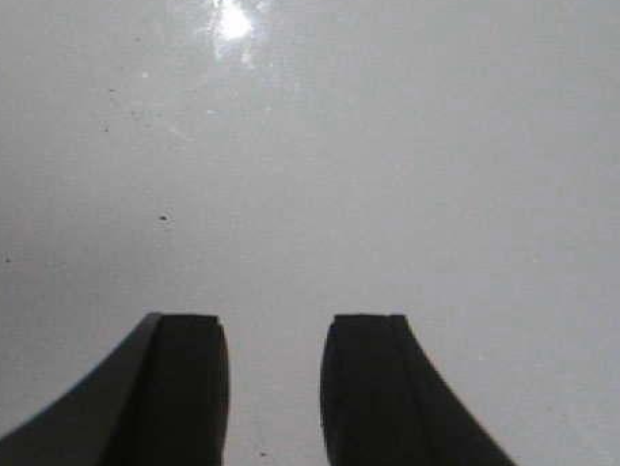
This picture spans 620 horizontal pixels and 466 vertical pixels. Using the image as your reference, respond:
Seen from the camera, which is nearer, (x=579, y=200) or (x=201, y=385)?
(x=201, y=385)

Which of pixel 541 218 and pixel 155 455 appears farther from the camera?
pixel 541 218

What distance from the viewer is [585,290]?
0.986 feet

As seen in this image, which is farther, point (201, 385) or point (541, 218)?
point (541, 218)

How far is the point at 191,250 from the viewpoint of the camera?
11.98 inches

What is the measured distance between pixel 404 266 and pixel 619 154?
0.111m

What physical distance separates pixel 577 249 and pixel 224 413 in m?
0.238

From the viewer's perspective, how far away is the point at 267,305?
0.299 m

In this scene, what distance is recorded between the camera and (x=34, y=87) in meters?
0.322

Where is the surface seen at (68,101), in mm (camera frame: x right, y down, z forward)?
(-119, -65, 320)

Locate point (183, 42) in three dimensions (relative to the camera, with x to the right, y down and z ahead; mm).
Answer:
(-63, -95, 327)

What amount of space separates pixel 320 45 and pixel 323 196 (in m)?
0.077

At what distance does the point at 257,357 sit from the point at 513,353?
111mm

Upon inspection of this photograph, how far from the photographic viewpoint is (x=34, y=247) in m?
0.305

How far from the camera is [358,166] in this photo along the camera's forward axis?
1.026ft

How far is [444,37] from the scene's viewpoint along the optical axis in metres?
0.326

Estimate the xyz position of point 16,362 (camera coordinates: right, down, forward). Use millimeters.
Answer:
(-131, 57, 294)

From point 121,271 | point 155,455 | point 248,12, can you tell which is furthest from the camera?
point 248,12

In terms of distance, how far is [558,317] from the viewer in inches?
11.74

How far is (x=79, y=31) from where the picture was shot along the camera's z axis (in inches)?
12.92

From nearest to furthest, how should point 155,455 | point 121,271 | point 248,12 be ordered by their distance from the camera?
point 155,455, point 121,271, point 248,12

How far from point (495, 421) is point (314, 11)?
0.208m

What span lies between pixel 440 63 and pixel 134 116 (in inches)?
5.91
